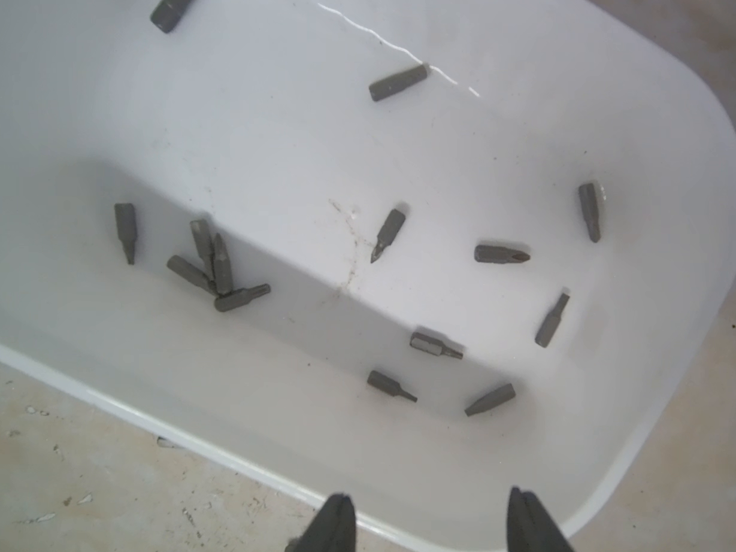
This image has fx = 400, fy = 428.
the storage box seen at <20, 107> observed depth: 17.2 cm.
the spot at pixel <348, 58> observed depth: 17.4 cm.
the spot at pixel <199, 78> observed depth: 18.4 cm.
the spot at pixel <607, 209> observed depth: 16.8 cm.
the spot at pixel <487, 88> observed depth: 16.4 cm.
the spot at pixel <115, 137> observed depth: 19.4 cm.
